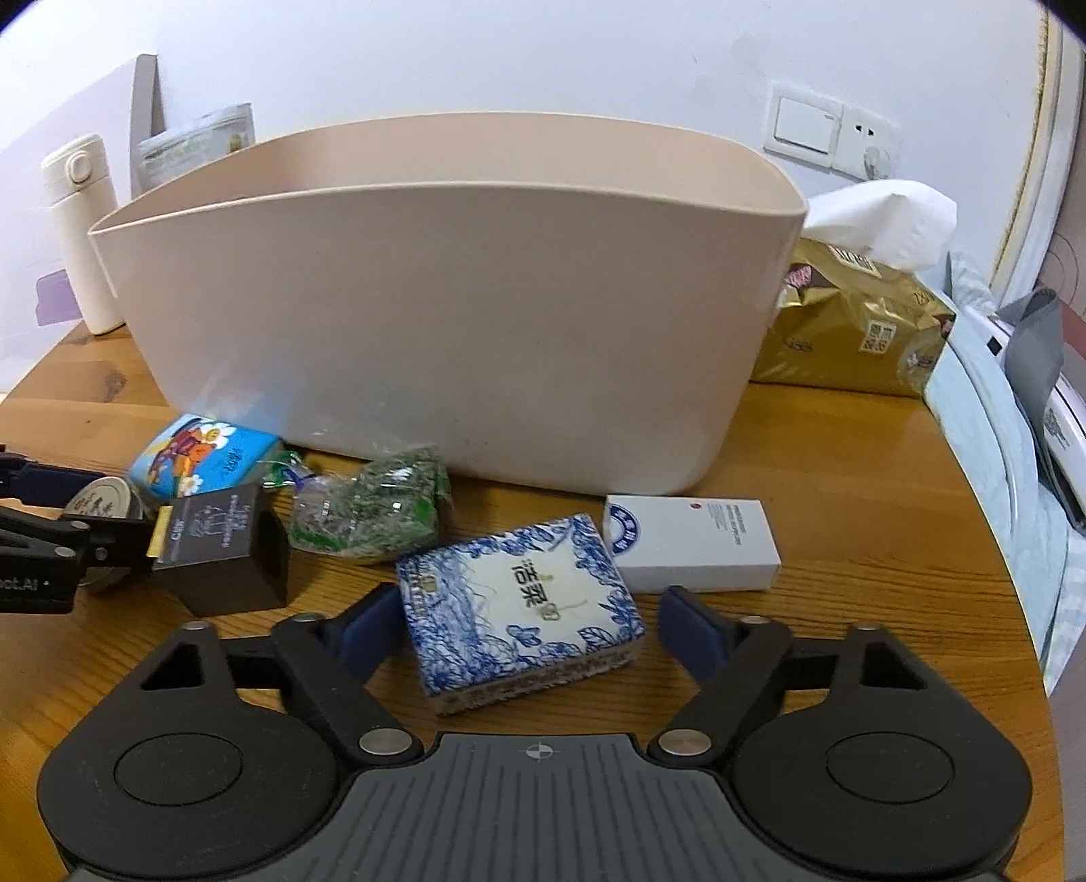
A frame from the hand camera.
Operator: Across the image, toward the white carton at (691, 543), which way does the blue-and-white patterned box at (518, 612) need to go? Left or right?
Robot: right
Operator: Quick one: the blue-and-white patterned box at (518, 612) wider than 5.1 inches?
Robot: nope
